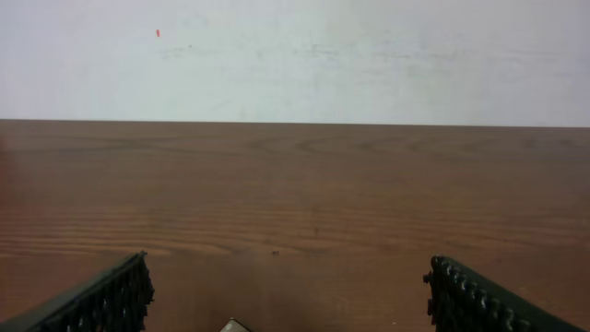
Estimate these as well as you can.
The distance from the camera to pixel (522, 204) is 41.5 centimeters.
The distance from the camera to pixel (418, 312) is 26.9 centimeters.
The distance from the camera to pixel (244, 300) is 27.0 centimeters.
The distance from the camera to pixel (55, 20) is 50.0 centimeters.
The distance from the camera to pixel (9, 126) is 55.2 centimeters.
